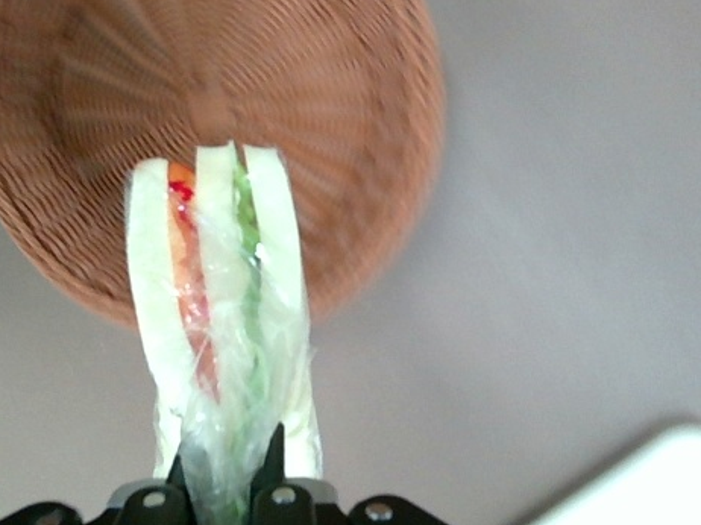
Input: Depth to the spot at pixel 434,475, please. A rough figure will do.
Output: 46 centimetres
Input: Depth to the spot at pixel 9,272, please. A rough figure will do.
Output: 43 centimetres
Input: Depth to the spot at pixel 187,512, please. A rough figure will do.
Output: 11 centimetres
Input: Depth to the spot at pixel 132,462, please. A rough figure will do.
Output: 47 centimetres
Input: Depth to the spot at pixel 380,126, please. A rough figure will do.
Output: 38 centimetres
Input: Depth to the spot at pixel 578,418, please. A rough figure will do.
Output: 45 centimetres
